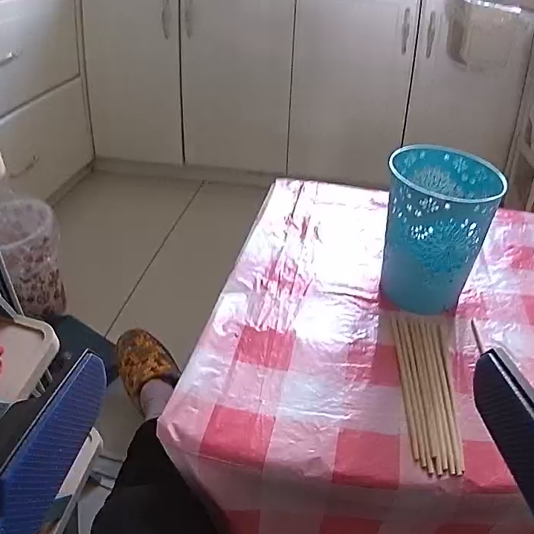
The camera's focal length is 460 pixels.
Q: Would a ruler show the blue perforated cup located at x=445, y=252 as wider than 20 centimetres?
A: No.
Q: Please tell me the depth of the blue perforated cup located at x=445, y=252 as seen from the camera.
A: ~45.2 centimetres.
